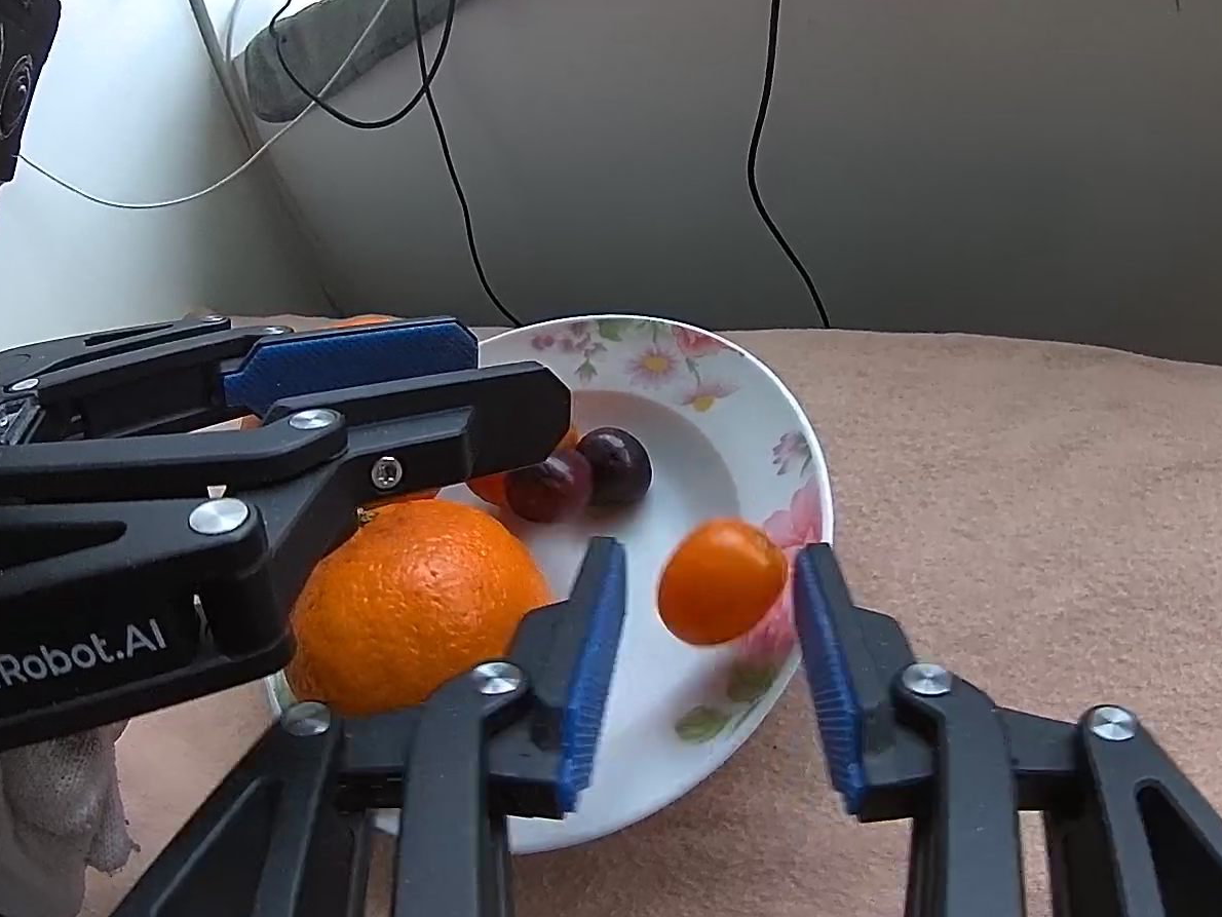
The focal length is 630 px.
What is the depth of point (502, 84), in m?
0.350
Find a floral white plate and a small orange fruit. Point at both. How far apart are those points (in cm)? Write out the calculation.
Floral white plate: at (730, 443), depth ≈ 18.4 cm
Small orange fruit: at (725, 573), depth ≈ 11.2 cm
Gap in the image plane ≈ 1.9 cm
Depth gap = 18.4 − 11.2 = 7.2 cm
Straight-line distance = √(gap in the image plane² + depth gap²) = √(1.9² + 7.2²) = 7.4 cm
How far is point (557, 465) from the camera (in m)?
0.176
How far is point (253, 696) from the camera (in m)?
0.166
